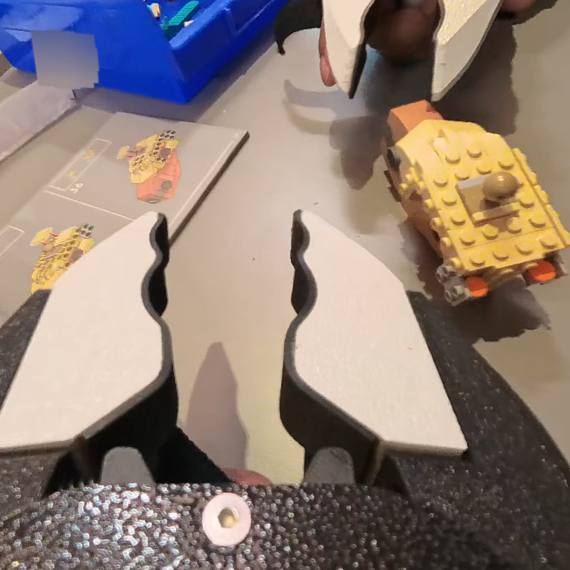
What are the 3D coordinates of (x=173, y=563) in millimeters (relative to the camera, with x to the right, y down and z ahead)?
(-13, 31, 47)

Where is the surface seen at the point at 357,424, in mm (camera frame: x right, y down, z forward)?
(11, 22, 69)

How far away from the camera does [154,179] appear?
0.253 meters

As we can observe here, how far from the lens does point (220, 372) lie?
0.182 meters

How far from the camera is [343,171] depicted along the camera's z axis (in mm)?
238

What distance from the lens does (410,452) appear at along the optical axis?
0.220ft

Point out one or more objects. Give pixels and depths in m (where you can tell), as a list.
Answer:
- blue bin (77, 16)
- tan-and-orange model (477, 206): 0.151 m

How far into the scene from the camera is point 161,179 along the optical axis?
0.251 m

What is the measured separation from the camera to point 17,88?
0.365m

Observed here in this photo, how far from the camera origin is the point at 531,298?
7.27 inches

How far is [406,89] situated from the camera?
27.0 cm
